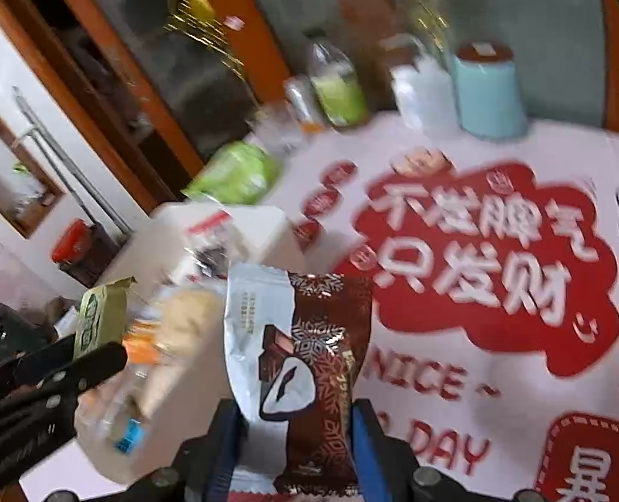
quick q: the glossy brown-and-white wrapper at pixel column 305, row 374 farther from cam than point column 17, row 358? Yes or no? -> no
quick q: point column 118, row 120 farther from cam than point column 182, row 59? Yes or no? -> yes
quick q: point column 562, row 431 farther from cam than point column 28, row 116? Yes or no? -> no
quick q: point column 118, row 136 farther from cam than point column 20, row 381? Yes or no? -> yes
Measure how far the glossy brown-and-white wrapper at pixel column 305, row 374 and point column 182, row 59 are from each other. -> 92.3 cm
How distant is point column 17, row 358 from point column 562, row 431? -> 39.4 cm
